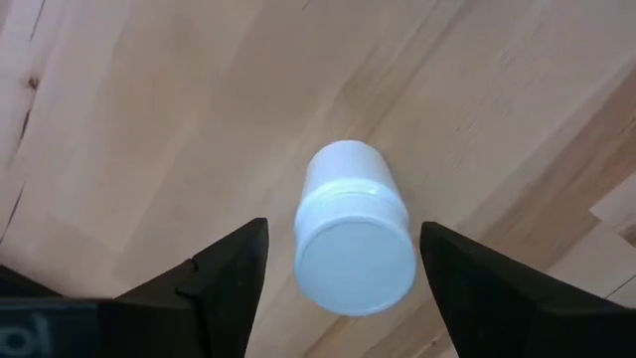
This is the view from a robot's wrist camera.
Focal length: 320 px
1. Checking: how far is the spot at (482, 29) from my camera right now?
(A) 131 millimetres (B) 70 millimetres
A
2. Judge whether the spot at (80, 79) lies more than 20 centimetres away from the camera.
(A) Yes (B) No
B
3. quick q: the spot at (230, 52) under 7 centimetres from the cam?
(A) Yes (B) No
B
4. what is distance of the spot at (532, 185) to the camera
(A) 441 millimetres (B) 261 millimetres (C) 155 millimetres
C
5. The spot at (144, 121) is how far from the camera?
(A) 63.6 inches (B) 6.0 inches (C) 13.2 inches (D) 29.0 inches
B
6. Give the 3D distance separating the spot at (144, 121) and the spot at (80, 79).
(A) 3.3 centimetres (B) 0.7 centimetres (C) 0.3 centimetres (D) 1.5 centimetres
A
